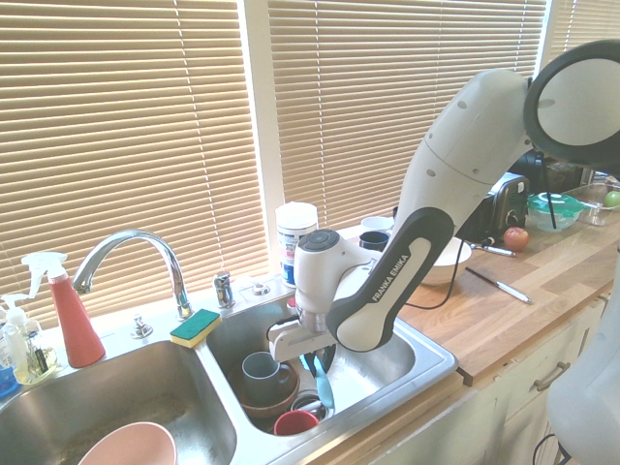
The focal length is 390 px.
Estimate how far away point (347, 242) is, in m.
0.625
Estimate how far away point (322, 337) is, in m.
0.734
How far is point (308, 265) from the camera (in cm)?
61.6
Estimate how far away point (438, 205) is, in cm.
46.0
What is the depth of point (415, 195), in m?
0.472
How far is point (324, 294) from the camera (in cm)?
64.1
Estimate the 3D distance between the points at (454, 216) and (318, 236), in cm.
23.4
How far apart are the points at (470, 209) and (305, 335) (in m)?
0.387
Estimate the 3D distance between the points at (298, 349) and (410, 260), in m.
0.339
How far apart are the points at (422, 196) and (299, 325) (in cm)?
35.5
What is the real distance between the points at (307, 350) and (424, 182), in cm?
41.6
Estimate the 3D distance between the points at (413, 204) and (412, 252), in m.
0.058
